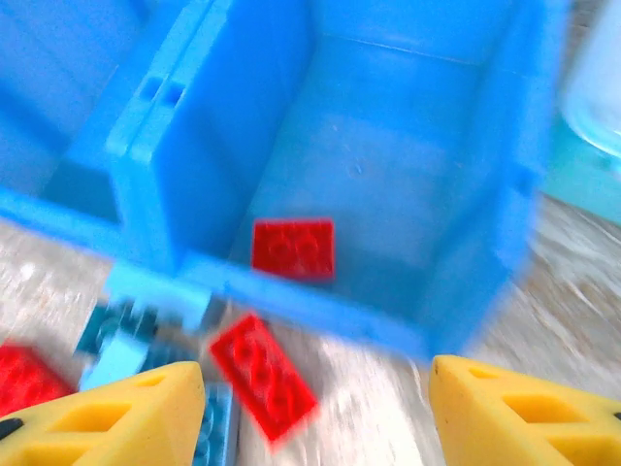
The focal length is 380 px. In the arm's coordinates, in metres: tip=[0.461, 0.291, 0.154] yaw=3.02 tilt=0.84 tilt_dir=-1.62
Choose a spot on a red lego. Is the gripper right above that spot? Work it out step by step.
Red lego: at (268, 385)
Going straight down, the gripper lands at: (333, 384)
Gap right in the image ≈ -0.034 m
Gap up in the image ≈ -0.001 m
Image right, in the arm's axes = (cos(yaw), sin(yaw)) = (cos(3.02), sin(3.02)) = (-0.993, 0.121)
Image up, in the arm's axes = (-sin(yaw), cos(yaw)) = (-0.121, -0.993)
Move = gap right × image right + gap up × image up = -0.034 × (-0.993, 0.121) + (-0.001) × (-0.121, -0.993) = (0.034, -0.003) m
Goal = tip + move = (0.461, 0.291) + (0.034, -0.003) = (0.495, 0.288) m
Distance to move = √(0.034² + (-0.003)²) = 0.034 m
Lined up (within 0.02 m)? 0.034 ≥ 0.02, so no
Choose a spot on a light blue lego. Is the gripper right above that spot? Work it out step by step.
Light blue lego: at (123, 351)
Going straight down, the gripper lands at: (333, 384)
Gap right in the image ≈ -0.092 m
Gap up in the image ≈ 0.014 m
Image right, in the arm's axes = (cos(yaw), sin(yaw)) = (cos(3.02), sin(3.02)) = (-0.993, 0.121)
Image up, in the arm's axes = (-sin(yaw), cos(yaw)) = (-0.121, -0.993)
Move = gap right × image right + gap up × image up = -0.092 × (-0.993, 0.121) + 0.014 × (-0.121, -0.993) = (0.090, -0.025) m
Goal = tip + move = (0.461, 0.291) + (0.090, -0.025) = (0.551, 0.266) m
Distance to move = √(0.090² + (-0.025)²) = 0.093 m
Lined up (within 0.02 m)? 0.093 ≥ 0.02, so no
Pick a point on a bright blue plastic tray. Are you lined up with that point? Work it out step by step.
Bright blue plastic tray: at (391, 118)
Going straight down, the gripper lands at: (333, 384)
Gap right in the image ≈ 0.048 m
Gap up in the image ≈ 0.176 m
Image right, in the arm's axes = (cos(yaw), sin(yaw)) = (cos(3.02), sin(3.02)) = (-0.993, 0.121)
Image up, in the arm's axes = (-sin(yaw), cos(yaw)) = (-0.121, -0.993)
Move = gap right × image right + gap up × image up = 0.048 × (-0.993, 0.121) + 0.176 × (-0.121, -0.993) = (-0.069, -0.169) m
Goal = tip + move = (0.461, 0.291) + (-0.069, -0.169) = (0.392, 0.122) m
Distance to move = √((-0.069)² + (-0.169)²) = 0.183 m
Lined up (within 0.02 m)? 0.183 ≥ 0.02, so no
